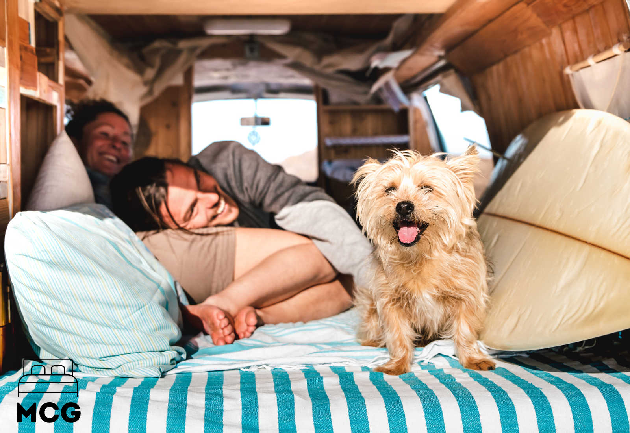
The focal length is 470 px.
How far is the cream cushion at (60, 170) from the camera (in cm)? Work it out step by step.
Edge pixels: (61, 131), (61, 208)
Real span ~ 32.3 cm
Span in pixels = 208 - 131 = 77 px
Distance = focal length * real span / span in pixels = 470 * 32.3 / 77 = 197.2 cm
